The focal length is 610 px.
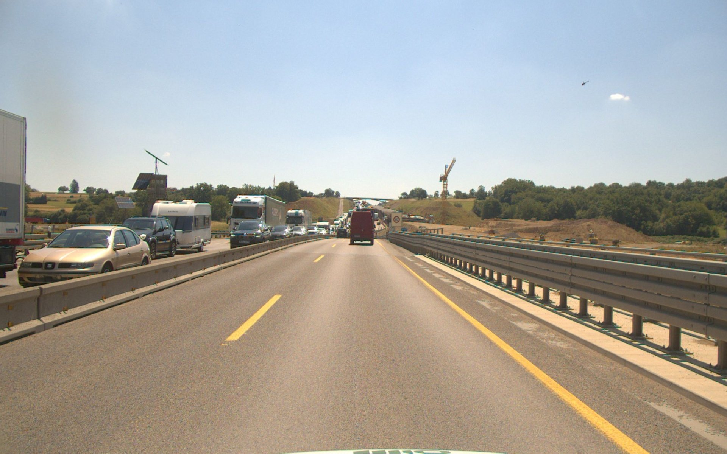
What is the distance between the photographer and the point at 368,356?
7311mm

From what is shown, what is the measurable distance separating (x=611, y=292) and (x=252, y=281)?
10184 millimetres

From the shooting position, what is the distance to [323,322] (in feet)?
31.9

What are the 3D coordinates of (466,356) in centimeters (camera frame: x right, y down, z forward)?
(116, 153, 736)

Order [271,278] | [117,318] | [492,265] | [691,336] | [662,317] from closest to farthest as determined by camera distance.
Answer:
[662,317] → [691,336] → [117,318] → [492,265] → [271,278]

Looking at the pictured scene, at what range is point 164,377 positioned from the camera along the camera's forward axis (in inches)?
243

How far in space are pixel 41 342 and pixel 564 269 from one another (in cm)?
823

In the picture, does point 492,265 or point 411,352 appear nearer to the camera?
point 411,352

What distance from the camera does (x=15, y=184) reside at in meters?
14.5

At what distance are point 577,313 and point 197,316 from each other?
649 cm

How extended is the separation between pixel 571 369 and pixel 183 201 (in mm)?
29650

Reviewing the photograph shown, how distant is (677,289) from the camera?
709 centimetres

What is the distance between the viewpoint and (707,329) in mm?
6491

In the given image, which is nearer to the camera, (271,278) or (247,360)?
(247,360)

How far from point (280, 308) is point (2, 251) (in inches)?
294

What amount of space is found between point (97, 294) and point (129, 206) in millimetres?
37848

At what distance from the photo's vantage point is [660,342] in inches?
315

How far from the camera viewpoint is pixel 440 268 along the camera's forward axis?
22.2 metres

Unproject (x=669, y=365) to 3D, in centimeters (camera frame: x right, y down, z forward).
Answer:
(326, 148, 665)

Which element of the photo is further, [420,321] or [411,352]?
[420,321]

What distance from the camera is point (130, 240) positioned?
15.9 metres

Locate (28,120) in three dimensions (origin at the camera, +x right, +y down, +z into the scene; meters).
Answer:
(-8.45, -2.43, 15.17)

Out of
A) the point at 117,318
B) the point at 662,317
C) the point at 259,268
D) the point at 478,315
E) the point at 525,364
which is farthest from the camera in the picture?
the point at 259,268
